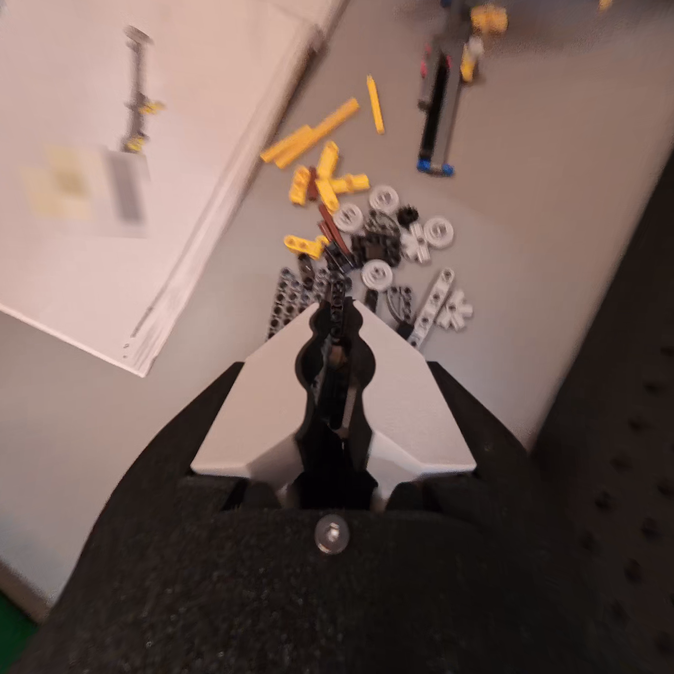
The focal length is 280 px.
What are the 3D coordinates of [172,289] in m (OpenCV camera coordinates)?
(-0.105, -0.030, 0.181)

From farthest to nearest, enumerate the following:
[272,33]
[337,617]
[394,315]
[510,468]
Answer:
[272,33], [394,315], [510,468], [337,617]

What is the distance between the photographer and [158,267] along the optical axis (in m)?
0.183

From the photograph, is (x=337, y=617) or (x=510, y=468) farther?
(x=510, y=468)

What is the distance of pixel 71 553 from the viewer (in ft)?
0.522

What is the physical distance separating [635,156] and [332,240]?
0.210 metres

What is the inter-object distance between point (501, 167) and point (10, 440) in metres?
0.352

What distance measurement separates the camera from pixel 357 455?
0.075m

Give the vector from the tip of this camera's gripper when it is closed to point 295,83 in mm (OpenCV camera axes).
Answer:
(-28, -159, 41)

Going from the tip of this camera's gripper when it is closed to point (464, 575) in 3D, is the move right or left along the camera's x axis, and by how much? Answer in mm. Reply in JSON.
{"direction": "right", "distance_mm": 20}

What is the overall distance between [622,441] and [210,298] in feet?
0.787

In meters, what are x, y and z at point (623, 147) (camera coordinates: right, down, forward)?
(0.190, -0.126, 0.188)

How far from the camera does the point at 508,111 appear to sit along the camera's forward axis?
7.64 inches

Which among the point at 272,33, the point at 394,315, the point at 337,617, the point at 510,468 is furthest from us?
the point at 272,33

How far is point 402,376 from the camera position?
0.296 feet

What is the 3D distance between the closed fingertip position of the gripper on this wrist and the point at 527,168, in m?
0.164

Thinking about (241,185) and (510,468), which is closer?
(510,468)

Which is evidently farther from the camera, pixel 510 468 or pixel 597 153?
pixel 597 153

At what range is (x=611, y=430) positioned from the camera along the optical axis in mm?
144

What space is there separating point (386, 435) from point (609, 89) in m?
0.289

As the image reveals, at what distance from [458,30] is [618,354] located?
0.771 feet

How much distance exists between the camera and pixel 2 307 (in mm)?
181

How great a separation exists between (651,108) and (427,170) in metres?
0.160

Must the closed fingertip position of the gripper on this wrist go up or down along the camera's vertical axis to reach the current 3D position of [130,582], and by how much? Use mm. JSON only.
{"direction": "down", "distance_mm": 53}

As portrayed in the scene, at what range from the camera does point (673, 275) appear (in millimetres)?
155

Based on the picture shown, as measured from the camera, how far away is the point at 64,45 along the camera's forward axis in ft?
0.626

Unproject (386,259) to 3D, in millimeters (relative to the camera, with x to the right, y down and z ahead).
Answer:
(31, -48, 175)
